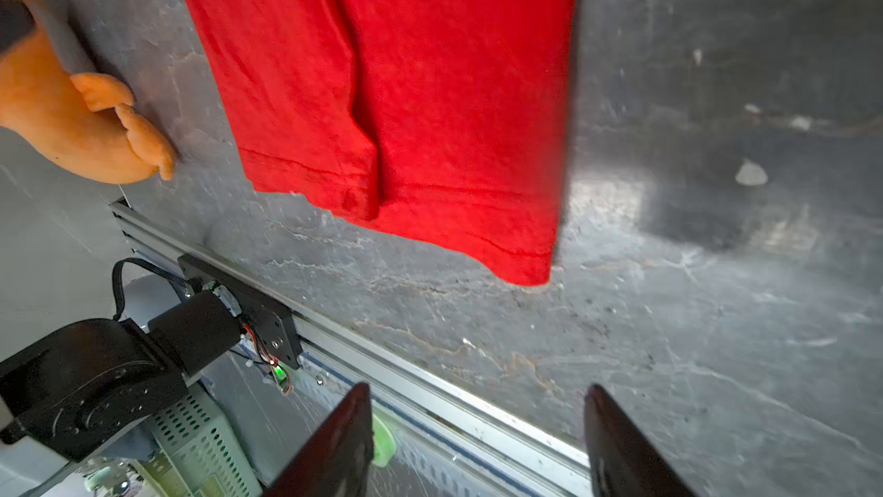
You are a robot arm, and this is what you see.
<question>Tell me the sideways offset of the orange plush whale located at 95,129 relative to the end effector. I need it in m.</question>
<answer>Left by 0.326 meters.</answer>
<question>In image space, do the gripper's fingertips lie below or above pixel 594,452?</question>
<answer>Above.</answer>
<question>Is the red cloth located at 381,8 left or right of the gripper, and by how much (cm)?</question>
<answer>Left by 4.0 centimeters.</answer>
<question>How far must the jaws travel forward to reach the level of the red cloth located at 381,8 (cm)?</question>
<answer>10.2 centimeters.</answer>
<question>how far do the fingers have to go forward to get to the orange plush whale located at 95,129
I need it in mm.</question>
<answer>234 millimeters.</answer>
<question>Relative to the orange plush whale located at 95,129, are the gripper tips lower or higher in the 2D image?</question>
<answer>Lower.</answer>
